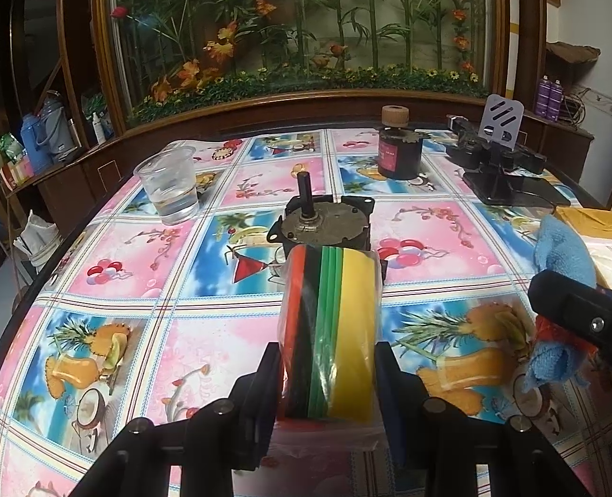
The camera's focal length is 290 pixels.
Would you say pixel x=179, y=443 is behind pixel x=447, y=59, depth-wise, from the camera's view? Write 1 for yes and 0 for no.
0
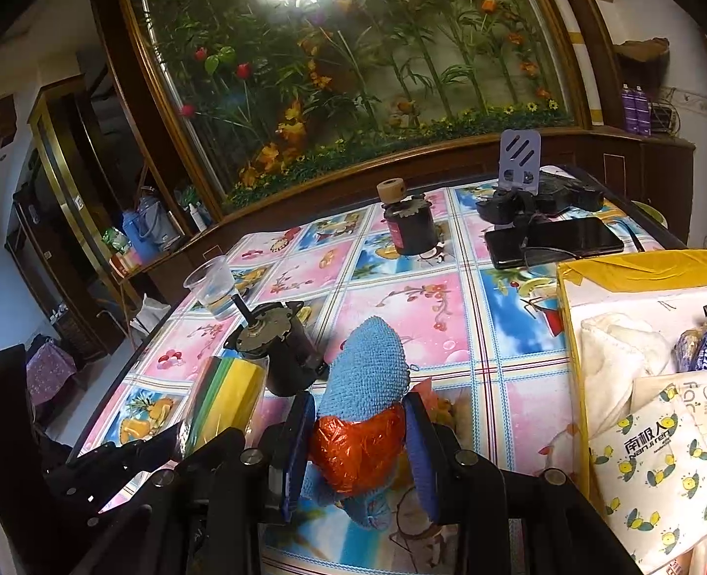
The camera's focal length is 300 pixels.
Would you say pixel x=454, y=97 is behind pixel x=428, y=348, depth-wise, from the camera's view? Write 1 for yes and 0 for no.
1
